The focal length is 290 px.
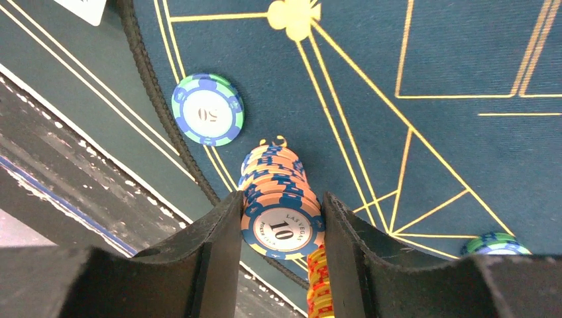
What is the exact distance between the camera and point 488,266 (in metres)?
0.033

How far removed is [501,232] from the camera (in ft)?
0.643

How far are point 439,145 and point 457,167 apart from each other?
0.021 metres

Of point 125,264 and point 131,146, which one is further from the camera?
point 131,146

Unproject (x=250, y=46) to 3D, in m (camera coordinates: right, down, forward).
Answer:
(-0.018, -0.060, 0.149)

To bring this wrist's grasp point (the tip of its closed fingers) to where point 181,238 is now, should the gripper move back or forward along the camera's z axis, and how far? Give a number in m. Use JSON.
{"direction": "back", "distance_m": 0.065}

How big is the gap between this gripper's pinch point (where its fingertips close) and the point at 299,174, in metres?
0.023

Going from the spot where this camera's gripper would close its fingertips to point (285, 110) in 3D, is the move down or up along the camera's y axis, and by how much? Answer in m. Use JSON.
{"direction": "up", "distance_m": 0.056}

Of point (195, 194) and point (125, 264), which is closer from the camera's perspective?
point (125, 264)

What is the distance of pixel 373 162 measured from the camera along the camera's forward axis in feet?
0.582

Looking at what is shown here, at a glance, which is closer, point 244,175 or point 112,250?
point 244,175

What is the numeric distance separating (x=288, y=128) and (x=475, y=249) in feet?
0.505

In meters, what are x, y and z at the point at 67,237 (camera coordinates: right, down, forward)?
(-0.187, 0.064, 0.242)

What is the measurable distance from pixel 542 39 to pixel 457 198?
0.096m

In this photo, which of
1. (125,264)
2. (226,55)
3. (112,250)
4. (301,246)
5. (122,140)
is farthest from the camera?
(112,250)

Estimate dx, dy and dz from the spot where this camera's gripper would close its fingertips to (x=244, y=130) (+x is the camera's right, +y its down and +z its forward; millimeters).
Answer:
(-24, -46, 26)

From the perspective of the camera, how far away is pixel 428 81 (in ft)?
0.489

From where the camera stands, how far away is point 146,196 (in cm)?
21.6

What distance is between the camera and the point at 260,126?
173mm

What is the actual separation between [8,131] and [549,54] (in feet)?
1.064

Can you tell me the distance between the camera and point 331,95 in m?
0.158

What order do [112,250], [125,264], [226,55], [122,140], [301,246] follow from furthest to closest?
1. [112,250]
2. [122,140]
3. [226,55]
4. [301,246]
5. [125,264]

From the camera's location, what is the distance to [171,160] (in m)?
0.196

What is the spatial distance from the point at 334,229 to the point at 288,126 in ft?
0.262

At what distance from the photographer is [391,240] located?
0.080m

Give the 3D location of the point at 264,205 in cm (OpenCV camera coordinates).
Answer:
(-1.0, 1.8, 12.6)
